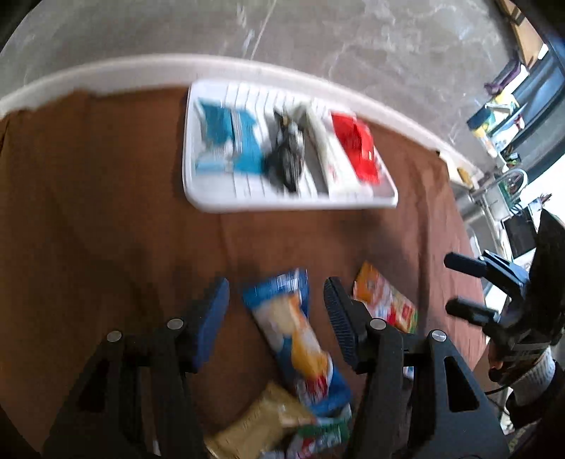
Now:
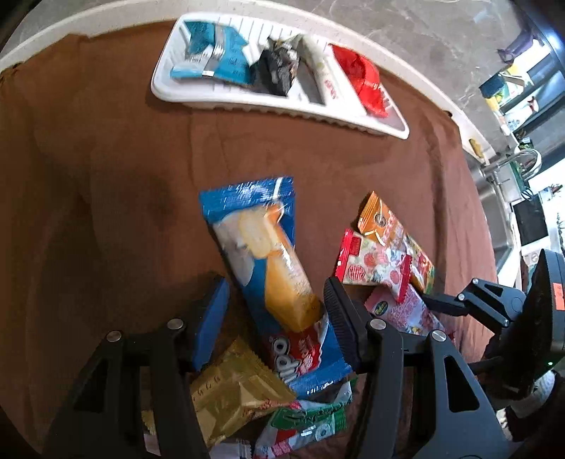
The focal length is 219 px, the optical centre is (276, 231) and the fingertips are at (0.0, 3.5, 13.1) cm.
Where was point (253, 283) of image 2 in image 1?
[283, 351]
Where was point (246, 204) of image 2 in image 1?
[274, 294]
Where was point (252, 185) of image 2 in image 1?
[278, 279]
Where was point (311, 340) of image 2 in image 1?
[321, 382]
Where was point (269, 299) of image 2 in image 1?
[295, 360]
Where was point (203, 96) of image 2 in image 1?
[229, 205]
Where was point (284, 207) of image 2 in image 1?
[302, 295]
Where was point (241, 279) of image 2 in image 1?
[275, 349]
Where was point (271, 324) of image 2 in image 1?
[295, 376]
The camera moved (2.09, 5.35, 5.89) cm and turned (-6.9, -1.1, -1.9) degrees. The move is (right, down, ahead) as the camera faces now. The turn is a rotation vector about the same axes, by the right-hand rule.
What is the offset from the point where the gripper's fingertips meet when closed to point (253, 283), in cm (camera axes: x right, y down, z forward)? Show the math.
Match in image 1: (283, 351)
Lens distortion: too large to triangulate
Estimated depth ≈ 12.2 cm
Right of the camera = (x − centre x) × depth / focal length = (253 − 276) × 12.2 / 219 = -1.3 cm
Down from the camera = (y − centre y) × depth / focal length = (283 − 231) × 12.2 / 219 = 2.9 cm
Offset = (right, down, depth) − fingertips = (-1.3, 2.9, 12.2) − (0.0, 3.5, 13.1) = (-1.3, -0.6, -0.9) cm
Would the fingertips close on that exact spot? yes
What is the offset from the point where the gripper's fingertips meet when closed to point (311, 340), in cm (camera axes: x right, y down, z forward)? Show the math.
Match in image 1: (321, 382)
Lens distortion: too large to triangulate
Estimated depth ≈ 11.9 cm
Right of the camera ≈ 2.1 cm
Down from the camera ≈ 6.6 cm
Offset = (right, down, depth) − fingertips = (2.1, 6.6, 11.9) − (0.0, 3.5, 13.1) = (2.1, 3.1, -1.2) cm
Would the fingertips close on that exact spot? no
